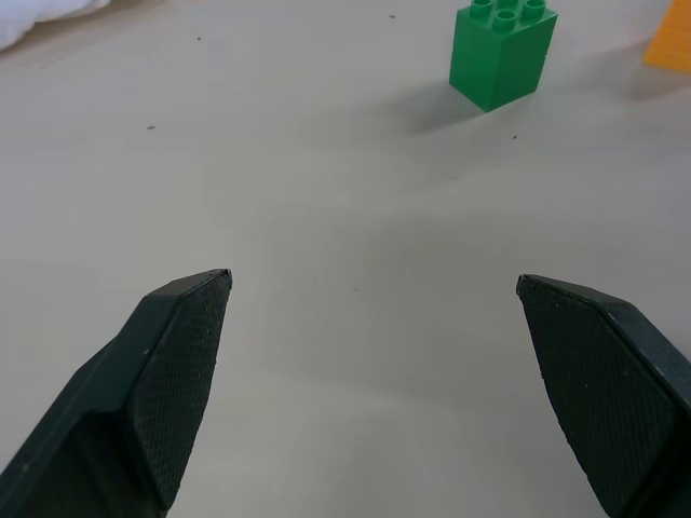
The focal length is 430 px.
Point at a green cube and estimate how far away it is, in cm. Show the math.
Pixel: (502, 38)
Edge pixels: (454, 48), (544, 58)
Span in pixels = sqrt((544 - 454)^2 + (58 - 48)^2) = 91 px
Actual span ≈ 4.2 cm
Depth = focal length * actual span / span in pixels = 430 * 4.2 / 91 = 19.8 cm
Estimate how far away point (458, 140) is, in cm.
19.7
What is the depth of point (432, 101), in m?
0.22
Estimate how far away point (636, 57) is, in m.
0.21
